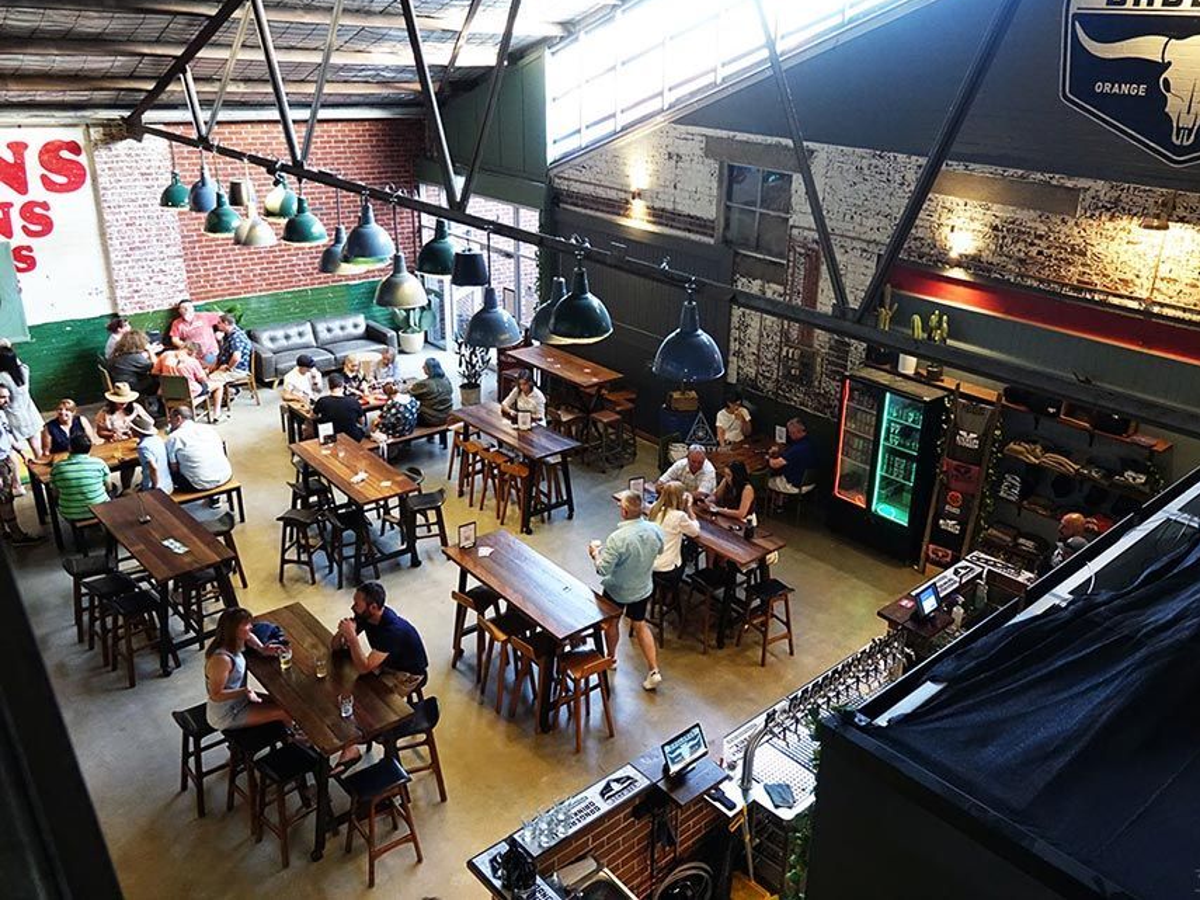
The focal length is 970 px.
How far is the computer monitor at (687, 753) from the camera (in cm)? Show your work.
Edge pixels: (662, 768), (706, 740)
True size ≈ 25.9 cm
Size in pixels = √((706 - 662)² + (768 - 740)²) = 52 px
Distance = focal length · true size / size in pixels = 970 · 25.9 / 52 = 483.1 cm
